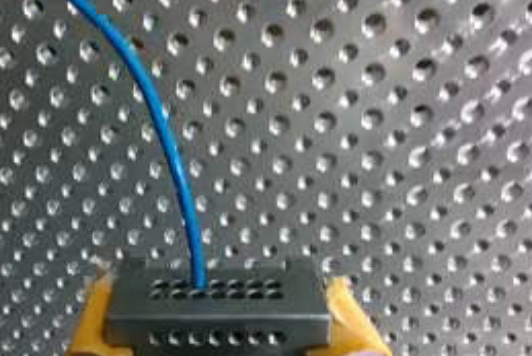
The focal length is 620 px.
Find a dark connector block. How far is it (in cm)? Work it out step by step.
Location: (220, 307)
Endpoints: (107, 311), (327, 311)
Size in the image = 327 − 107 = 220 px
Actual size ≈ 4.0 cm
Distance from the camera = focal length × actual size / size in the image = 620 × 4.0 / 220 = 11.3 cm
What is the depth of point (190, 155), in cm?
29.3
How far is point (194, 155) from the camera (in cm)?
29.2
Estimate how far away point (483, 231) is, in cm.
29.2
